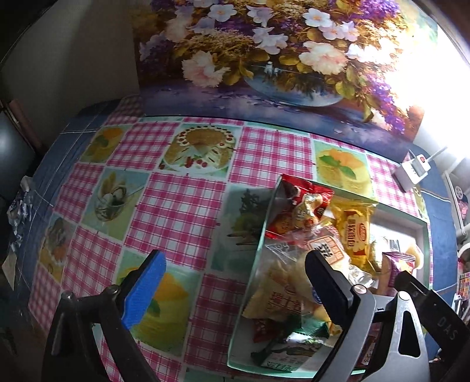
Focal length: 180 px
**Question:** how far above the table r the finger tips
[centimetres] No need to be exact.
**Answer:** 8 centimeters

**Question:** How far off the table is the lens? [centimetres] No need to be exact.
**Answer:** 21 centimeters

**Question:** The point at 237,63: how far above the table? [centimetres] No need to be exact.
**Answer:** 11 centimeters

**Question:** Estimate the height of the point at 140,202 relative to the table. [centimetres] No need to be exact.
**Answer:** 0 centimeters

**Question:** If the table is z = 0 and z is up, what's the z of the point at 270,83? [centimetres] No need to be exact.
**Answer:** 8 centimeters

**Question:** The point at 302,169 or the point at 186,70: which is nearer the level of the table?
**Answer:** the point at 302,169

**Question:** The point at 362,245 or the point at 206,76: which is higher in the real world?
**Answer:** the point at 206,76

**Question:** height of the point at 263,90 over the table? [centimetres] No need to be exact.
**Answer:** 6 centimeters

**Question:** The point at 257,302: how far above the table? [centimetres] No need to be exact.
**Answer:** 3 centimeters

